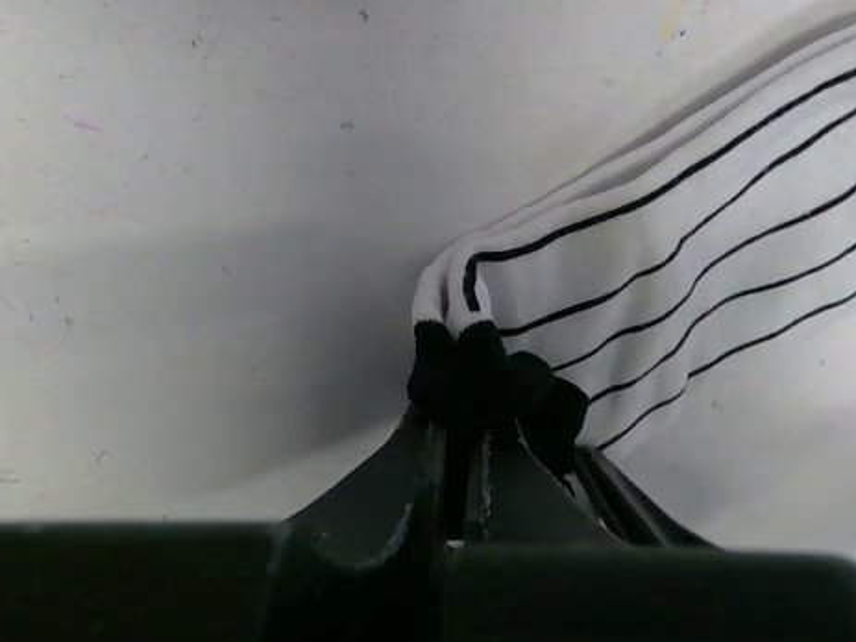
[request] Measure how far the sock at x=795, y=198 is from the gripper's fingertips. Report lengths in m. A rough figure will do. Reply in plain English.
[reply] 0.09 m.
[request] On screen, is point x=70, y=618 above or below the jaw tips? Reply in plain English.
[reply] Point x=70, y=618 appears below the jaw tips in the camera image.
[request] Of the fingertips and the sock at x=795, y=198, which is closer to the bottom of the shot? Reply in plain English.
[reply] The fingertips are closer to the bottom edge than the sock at x=795, y=198.
